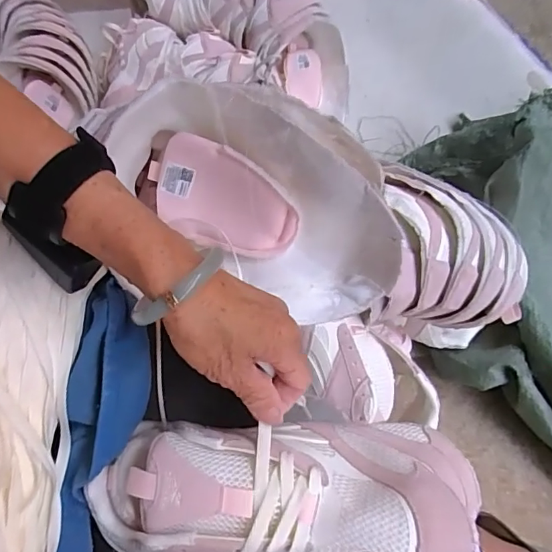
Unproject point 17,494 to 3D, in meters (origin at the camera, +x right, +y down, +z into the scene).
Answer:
(-0.162, 0.136, 0.297)

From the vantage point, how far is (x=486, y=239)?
0.532m

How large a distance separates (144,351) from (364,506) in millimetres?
167

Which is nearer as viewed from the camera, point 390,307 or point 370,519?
point 370,519

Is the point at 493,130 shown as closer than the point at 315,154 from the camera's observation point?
No

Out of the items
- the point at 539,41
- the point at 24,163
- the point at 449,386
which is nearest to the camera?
the point at 24,163

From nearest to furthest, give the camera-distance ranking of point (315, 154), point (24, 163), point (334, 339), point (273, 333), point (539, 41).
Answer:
1. point (24, 163)
2. point (273, 333)
3. point (315, 154)
4. point (334, 339)
5. point (539, 41)

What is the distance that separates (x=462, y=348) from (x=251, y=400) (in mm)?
483

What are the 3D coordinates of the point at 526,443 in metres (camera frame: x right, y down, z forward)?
(0.338, 0.227, 0.752)

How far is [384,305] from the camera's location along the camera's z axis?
0.549 metres

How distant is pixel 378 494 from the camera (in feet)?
1.046

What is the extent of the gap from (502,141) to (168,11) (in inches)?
22.49

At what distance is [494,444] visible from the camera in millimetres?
745

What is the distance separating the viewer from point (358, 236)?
0.343m

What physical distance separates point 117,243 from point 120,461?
178mm

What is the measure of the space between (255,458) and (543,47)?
113.0 centimetres

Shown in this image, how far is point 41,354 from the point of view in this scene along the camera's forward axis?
0.312m

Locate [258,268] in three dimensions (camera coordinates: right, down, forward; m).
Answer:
(-0.015, -0.007, 0.370)

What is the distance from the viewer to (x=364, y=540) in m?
0.304

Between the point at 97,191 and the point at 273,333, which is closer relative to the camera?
the point at 97,191

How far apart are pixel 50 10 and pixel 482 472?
95.9cm

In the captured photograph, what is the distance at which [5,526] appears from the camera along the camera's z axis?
28.7cm

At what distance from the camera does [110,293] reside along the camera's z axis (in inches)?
13.48
